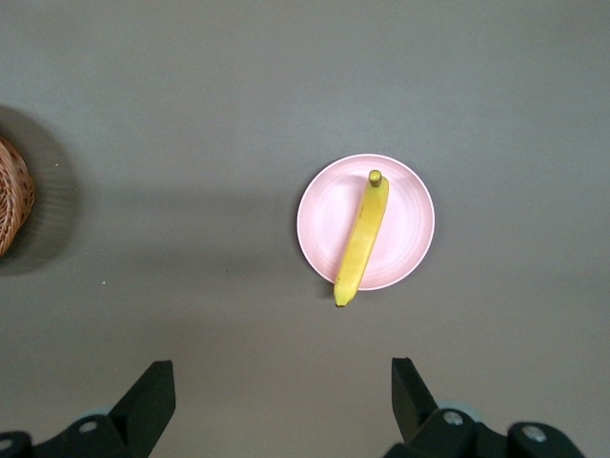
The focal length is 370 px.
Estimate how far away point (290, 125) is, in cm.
52.7
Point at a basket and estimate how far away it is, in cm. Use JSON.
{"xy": [15, 180], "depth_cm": 47.2}
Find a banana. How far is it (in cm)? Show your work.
Position in the image: (374, 200)
Opposite edges: (341, 306), (382, 176)
Apparent span = √((382 - 341)² + (306 - 176)²) = 136 px
True span ≈ 19.1 cm
Distance from the camera = focal length × true span / apparent span = 370 × 19.1 / 136 = 52.0 cm
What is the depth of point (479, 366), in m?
0.591
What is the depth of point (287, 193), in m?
0.544
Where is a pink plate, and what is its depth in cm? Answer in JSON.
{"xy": [331, 197], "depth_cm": 53.3}
